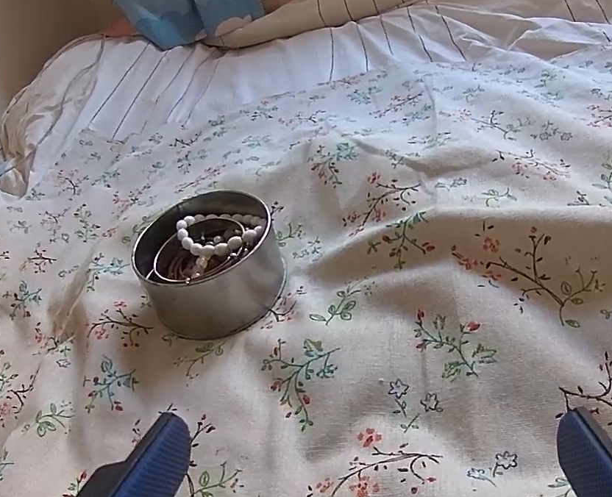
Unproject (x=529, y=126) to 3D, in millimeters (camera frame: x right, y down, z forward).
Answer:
(177, -104, 327)

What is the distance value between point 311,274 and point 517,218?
0.453 feet

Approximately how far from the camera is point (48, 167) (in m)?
0.63

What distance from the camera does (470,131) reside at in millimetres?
333

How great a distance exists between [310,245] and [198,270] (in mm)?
83

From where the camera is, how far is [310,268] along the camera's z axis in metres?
0.31

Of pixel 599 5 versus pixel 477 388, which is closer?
pixel 477 388

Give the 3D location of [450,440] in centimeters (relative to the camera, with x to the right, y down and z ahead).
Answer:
(6.1, 8.3, 17.6)

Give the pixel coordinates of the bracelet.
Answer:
(218, 240)

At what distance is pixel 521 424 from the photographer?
0.17 meters

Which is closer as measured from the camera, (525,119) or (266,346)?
(266,346)

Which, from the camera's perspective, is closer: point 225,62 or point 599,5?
point 599,5

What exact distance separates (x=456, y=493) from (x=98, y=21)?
1448 millimetres

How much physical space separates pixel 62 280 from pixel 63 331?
3.71 inches

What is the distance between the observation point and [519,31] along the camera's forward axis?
554 millimetres

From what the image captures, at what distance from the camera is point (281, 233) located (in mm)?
349

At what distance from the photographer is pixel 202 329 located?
0.28 meters

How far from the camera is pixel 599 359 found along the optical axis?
174 millimetres
